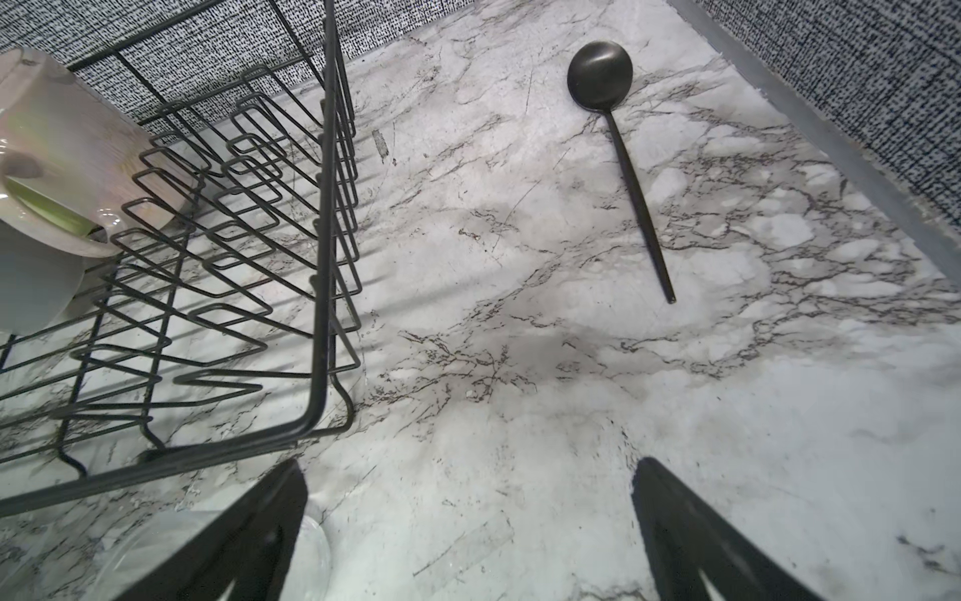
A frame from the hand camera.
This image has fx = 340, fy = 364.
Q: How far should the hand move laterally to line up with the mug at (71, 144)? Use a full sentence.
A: The side offset from the fingertips to the mug at (71, 144) works out to 28.8cm left.
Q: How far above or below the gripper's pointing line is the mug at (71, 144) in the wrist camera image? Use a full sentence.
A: On the wrist cam picture, the mug at (71, 144) is away from where the fingers aim, vertically, by 6.8cm up.
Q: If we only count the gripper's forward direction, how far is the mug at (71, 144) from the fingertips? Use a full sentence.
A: The along-axis distance from the fingertips to the mug at (71, 144) works out to 19.4cm.
